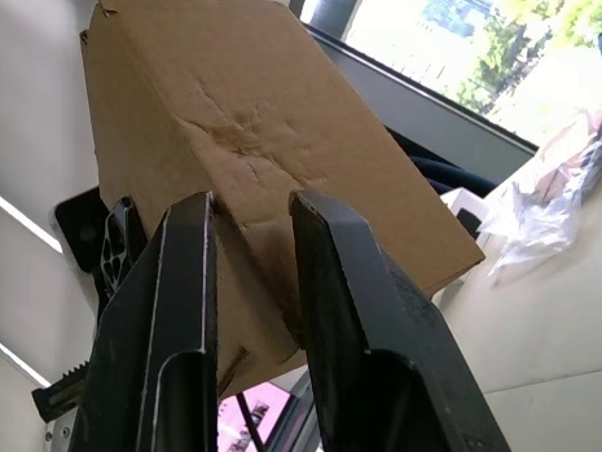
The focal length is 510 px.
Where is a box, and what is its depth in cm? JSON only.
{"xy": [251, 106], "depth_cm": 12.8}
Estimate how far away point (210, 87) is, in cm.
12.6
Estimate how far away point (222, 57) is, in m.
0.136
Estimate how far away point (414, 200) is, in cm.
13.2
